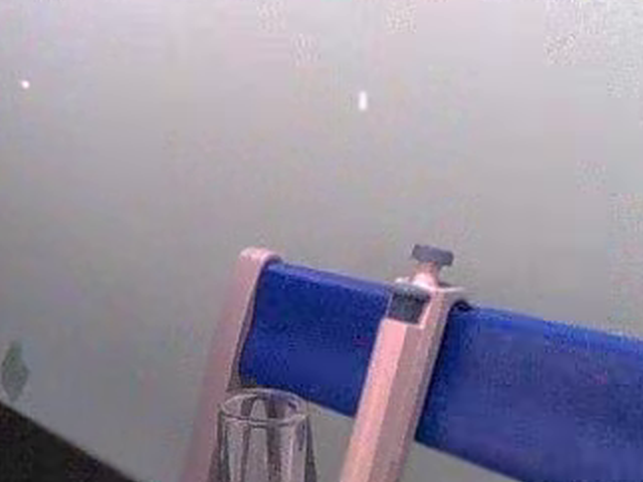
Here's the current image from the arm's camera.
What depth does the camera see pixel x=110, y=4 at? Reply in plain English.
Roughly 0.69 metres from the viewpoint.
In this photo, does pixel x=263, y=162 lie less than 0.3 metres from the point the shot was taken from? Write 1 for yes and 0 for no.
0
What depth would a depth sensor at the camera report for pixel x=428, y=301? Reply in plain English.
Approximately 0.35 metres.
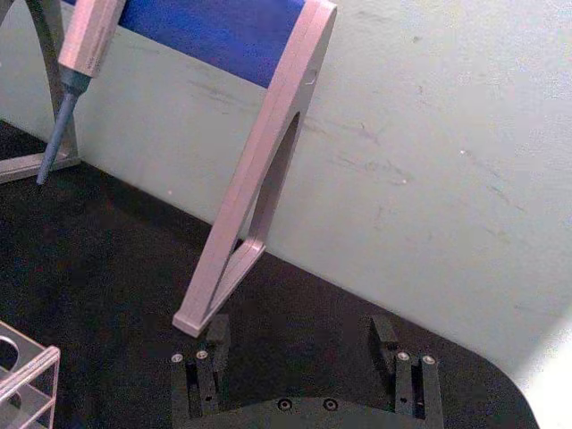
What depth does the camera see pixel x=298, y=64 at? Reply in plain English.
Roughly 0.25 metres from the viewpoint.
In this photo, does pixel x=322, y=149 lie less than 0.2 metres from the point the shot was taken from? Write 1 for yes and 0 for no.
0
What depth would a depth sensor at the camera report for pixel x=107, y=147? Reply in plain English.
Approximately 0.47 metres.
